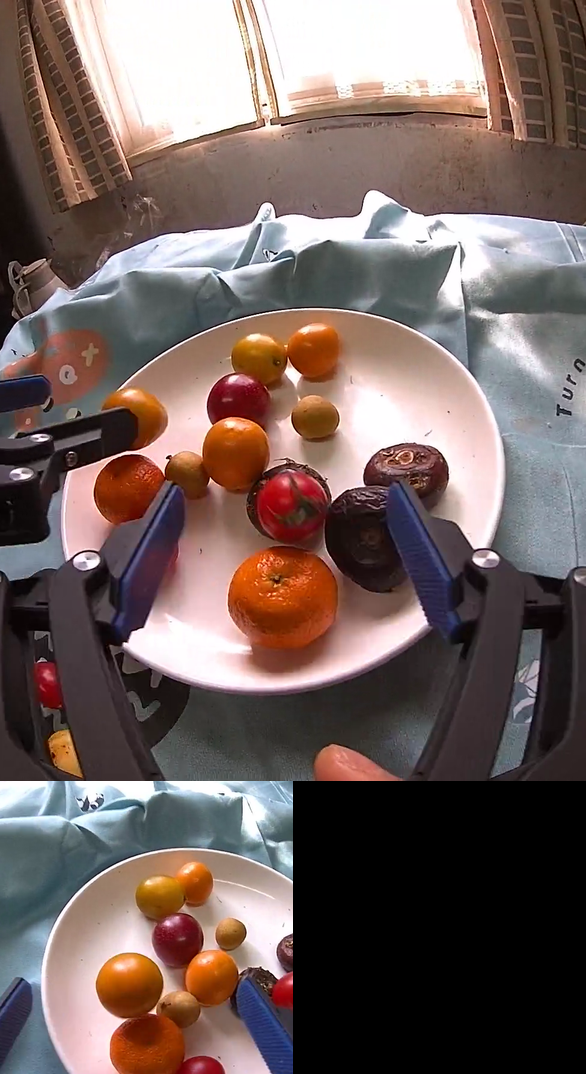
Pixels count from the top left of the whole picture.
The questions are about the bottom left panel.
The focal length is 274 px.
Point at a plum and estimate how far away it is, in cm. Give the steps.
Position in the image: (177, 940)
Endpoints: (158, 956), (197, 922)
Apparent size = √((197 − 158)² + (956 − 922)²) = 52 px
Actual size ≈ 3.8 cm
Distance from the camera = focal length × actual size ÷ apparent size = 274 × 3.8 ÷ 52 = 20.0 cm
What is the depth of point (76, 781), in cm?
38.6
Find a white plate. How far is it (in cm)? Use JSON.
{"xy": [290, 906], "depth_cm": 24.3}
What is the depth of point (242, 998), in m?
0.107
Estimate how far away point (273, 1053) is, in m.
0.075
